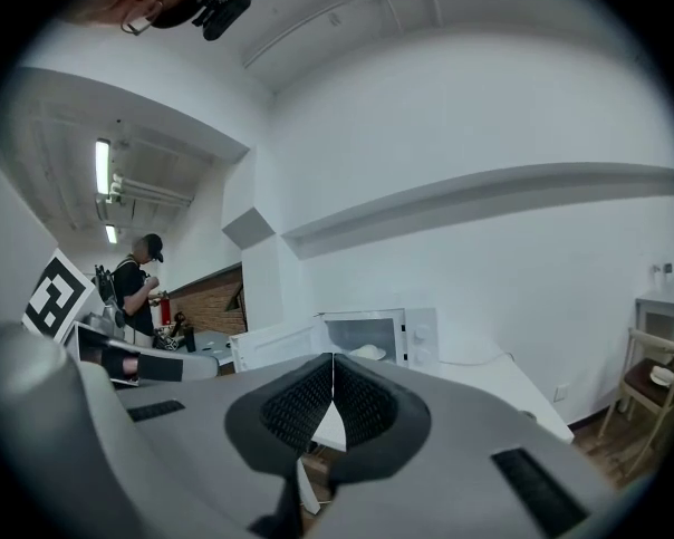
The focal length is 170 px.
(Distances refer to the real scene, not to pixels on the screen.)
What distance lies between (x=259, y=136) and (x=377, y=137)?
0.926 meters

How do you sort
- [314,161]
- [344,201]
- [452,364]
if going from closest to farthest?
1. [452,364]
2. [344,201]
3. [314,161]

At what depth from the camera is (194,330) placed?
2178 mm

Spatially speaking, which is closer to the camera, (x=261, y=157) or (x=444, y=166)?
(x=444, y=166)

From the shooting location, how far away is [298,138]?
95.5 centimetres

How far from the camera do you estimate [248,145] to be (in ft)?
3.061

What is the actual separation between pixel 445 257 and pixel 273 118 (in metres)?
1.676

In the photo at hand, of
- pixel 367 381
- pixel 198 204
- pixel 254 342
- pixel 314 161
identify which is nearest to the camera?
pixel 367 381

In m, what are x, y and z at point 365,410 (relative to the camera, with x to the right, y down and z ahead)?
(0.014, 0.072, 0.071)

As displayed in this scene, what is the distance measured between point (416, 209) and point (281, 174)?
86.7cm

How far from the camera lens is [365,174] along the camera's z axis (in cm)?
73.1

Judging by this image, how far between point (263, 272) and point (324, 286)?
0.396 m

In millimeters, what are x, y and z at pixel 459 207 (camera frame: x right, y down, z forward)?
(582, -298, 671)

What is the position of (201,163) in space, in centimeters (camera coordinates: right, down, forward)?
(-199.2, -155.0, 183.5)

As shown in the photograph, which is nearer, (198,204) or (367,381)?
(367,381)

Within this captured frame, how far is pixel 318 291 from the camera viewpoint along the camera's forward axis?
40.45 inches

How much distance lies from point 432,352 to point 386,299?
1.307 ft

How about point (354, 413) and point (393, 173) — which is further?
point (393, 173)

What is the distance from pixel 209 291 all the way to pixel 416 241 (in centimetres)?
236.4

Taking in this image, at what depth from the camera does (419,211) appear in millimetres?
763

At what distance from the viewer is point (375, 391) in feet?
0.220

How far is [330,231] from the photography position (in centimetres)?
100.1

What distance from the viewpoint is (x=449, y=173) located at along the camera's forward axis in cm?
55.4
